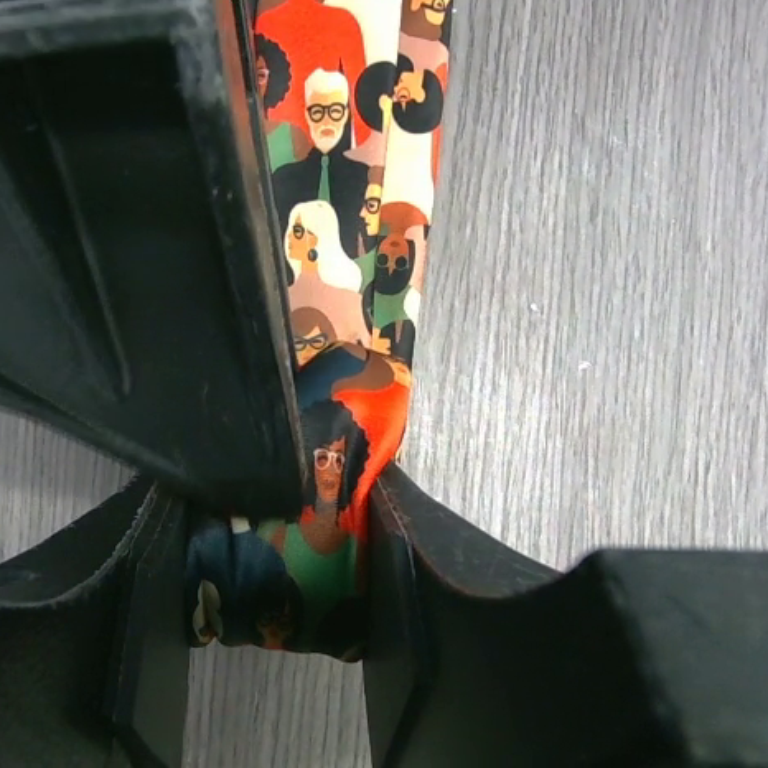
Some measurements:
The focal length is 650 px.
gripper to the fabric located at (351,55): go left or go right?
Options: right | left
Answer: right
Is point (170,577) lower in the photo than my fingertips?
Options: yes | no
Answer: yes
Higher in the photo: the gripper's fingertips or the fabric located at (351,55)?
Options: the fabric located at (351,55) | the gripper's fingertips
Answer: the fabric located at (351,55)
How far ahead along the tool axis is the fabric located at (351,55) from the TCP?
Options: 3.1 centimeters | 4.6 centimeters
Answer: 4.6 centimeters
